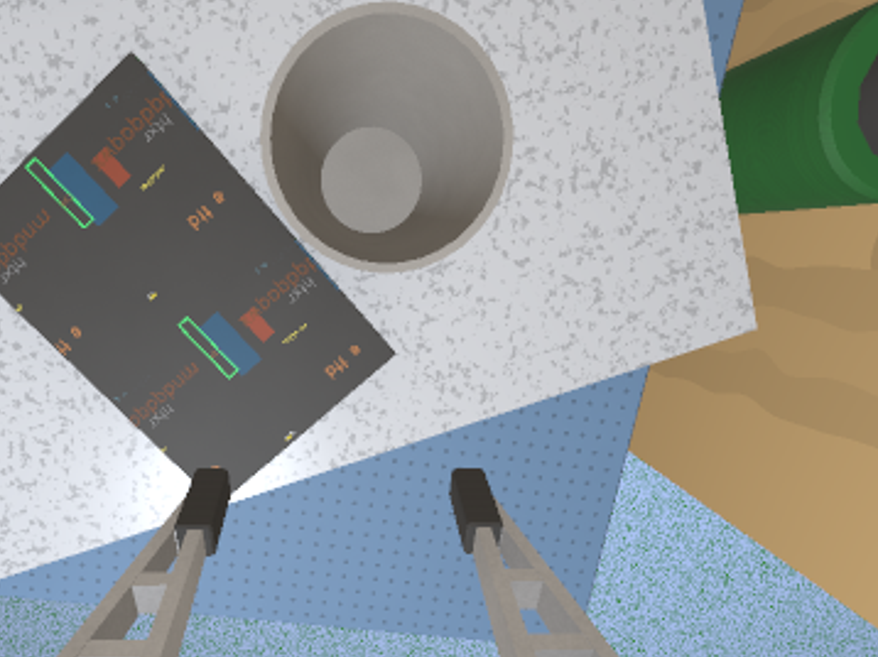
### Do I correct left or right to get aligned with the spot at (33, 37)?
Left

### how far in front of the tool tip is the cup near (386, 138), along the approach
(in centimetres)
~18.2 centimetres

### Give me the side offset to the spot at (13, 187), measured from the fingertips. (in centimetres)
Left: 14.7 centimetres

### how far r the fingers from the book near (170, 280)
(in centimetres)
~18.0 centimetres

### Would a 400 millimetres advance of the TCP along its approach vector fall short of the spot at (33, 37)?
No

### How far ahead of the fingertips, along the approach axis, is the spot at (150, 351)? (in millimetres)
~151 millimetres

